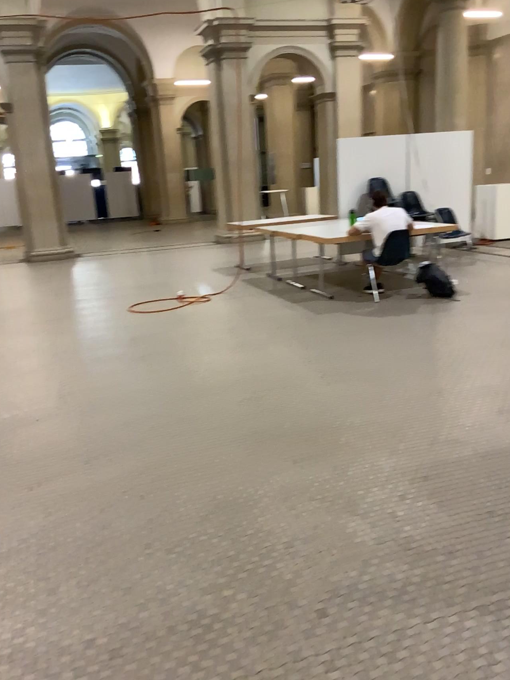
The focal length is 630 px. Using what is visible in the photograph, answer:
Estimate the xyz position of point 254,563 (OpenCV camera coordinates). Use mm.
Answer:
(-2, 894, 2536)

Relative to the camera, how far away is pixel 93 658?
2.09 metres

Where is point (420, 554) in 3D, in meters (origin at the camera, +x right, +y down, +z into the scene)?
(0.66, 0.85, 2.52)

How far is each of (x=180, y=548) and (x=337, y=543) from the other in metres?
0.66

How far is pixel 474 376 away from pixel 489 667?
2.75 meters

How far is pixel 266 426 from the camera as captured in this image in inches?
153

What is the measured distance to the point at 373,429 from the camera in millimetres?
3752

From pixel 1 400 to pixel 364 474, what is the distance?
280cm

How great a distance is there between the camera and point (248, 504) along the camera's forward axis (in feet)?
9.82

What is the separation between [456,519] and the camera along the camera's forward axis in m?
2.76

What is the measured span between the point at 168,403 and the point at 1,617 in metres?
2.16

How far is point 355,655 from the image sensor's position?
80.0 inches

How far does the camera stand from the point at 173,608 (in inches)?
90.9

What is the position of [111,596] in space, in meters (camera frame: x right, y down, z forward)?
(-0.54, 0.97, 2.40)

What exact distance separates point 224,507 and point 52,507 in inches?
33.8

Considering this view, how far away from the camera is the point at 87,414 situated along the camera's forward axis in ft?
13.9

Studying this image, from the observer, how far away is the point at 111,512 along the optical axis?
3002 millimetres
